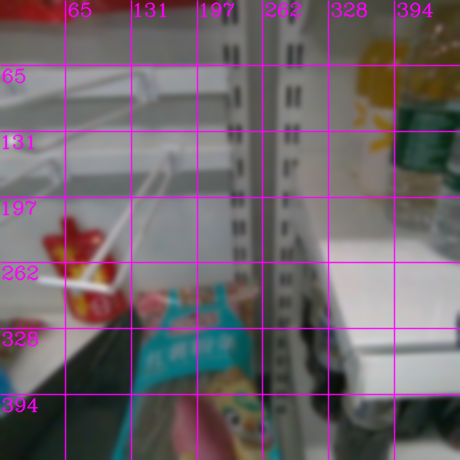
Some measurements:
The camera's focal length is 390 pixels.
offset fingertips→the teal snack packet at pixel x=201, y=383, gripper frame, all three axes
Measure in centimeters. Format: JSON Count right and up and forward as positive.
{"right_cm": -7.9, "up_cm": -31.3, "forward_cm": 23.5}
